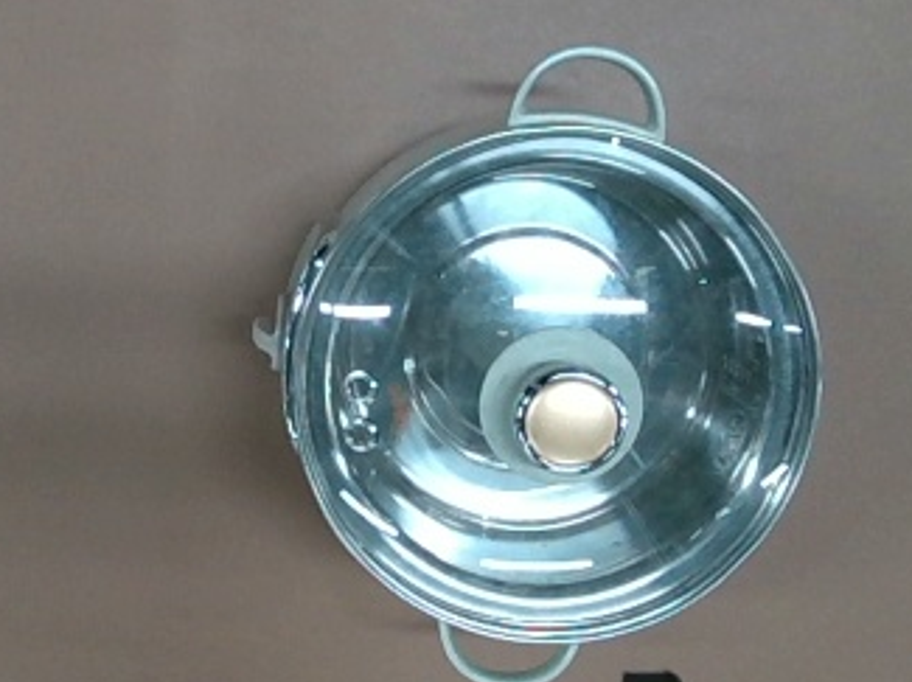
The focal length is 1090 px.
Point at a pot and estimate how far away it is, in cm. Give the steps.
Location: (540, 349)
Endpoints: (334, 531), (765, 222)
Apparent span = sqrt((765 - 334)^2 + (531 - 222)^2) = 530 px
Actual span: about 23.9 cm
Depth = focal length * actual span / apparent span = 1090 * 23.9 / 530 = 49.2 cm
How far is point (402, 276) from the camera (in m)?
0.572
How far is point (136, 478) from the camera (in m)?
0.640
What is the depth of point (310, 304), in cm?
50.0
